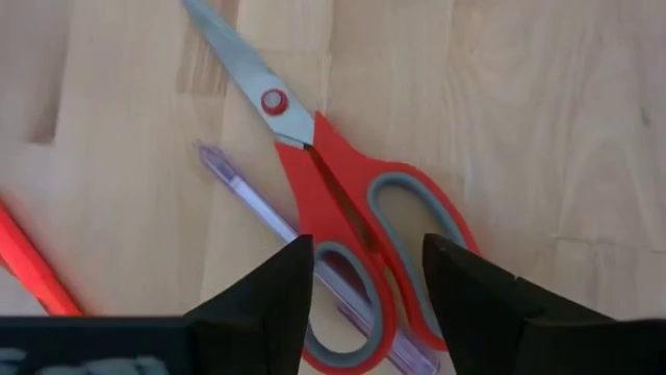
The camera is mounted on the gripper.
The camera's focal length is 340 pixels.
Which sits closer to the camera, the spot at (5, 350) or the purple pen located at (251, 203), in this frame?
spot at (5, 350)
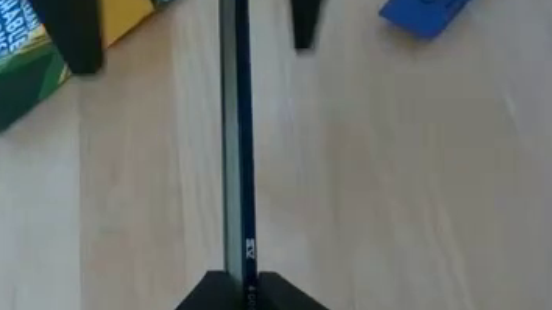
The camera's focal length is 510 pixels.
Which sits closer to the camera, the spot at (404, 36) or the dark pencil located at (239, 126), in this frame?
dark pencil located at (239, 126)
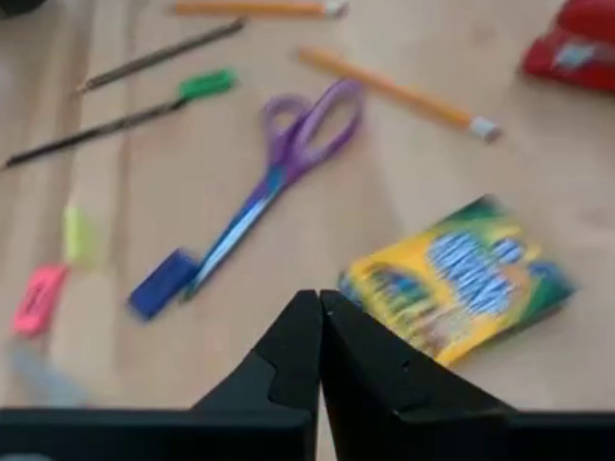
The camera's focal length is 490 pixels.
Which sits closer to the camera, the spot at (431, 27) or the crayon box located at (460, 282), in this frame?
crayon box located at (460, 282)
